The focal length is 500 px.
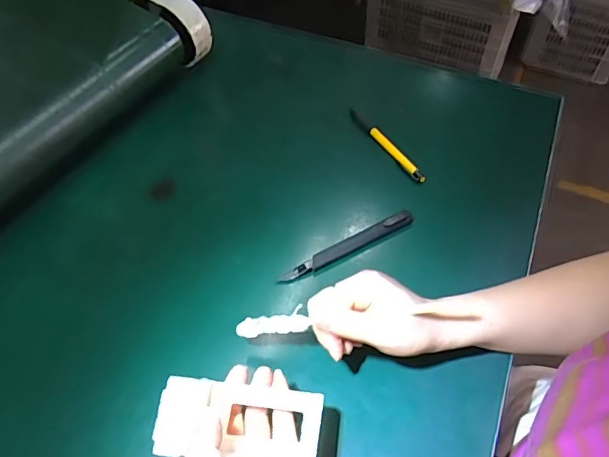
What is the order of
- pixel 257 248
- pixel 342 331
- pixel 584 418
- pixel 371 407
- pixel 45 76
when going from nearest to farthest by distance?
pixel 584 418, pixel 342 331, pixel 371 407, pixel 45 76, pixel 257 248

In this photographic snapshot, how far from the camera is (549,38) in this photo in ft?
5.71

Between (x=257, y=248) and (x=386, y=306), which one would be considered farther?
(x=257, y=248)

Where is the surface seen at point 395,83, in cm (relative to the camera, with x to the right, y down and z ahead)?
(12.4, -19.2, 65.7)

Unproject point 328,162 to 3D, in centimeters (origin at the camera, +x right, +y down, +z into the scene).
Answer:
(3.4, -8.5, 64.6)

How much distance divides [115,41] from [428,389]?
1.622ft

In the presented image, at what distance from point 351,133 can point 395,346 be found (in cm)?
34.2

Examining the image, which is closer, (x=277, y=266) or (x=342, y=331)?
(x=342, y=331)

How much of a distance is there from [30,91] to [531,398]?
61.0 centimetres

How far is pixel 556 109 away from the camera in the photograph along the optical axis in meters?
0.64

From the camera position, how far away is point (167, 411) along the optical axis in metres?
0.34

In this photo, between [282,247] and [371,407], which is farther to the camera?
[282,247]

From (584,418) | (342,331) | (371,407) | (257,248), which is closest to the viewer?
(584,418)

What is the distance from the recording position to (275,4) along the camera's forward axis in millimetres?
2044

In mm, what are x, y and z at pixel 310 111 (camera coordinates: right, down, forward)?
(11, -154, 665)

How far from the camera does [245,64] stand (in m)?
0.70

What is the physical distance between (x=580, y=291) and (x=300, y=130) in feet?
1.32

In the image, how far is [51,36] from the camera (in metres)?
0.57

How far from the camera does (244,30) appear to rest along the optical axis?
2.330 ft

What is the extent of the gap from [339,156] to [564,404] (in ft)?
1.37

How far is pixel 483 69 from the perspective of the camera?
186.7 centimetres

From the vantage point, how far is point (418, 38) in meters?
1.83

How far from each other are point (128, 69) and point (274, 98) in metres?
0.19
